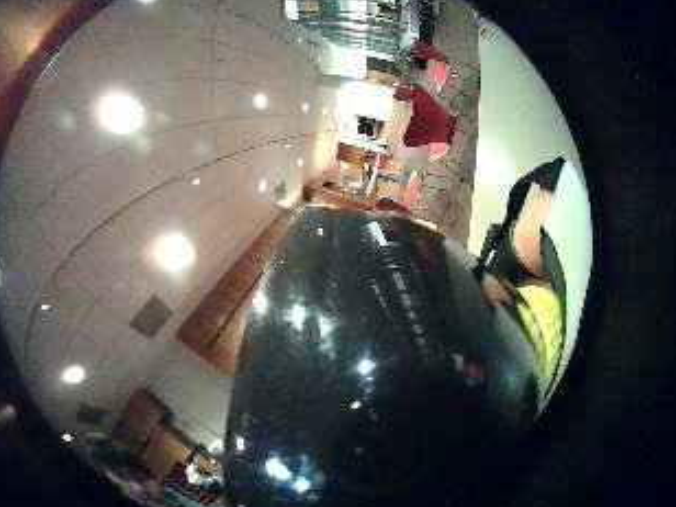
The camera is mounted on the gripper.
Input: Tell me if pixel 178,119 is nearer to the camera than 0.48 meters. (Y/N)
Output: N
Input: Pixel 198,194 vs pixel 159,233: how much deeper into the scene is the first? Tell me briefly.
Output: Something like 0.42 meters.
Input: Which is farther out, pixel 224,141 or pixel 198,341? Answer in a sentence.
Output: It would be pixel 198,341.
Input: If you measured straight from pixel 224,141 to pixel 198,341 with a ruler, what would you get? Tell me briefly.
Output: roughly 3.26 meters
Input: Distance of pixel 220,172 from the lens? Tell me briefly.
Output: 1.92 meters.
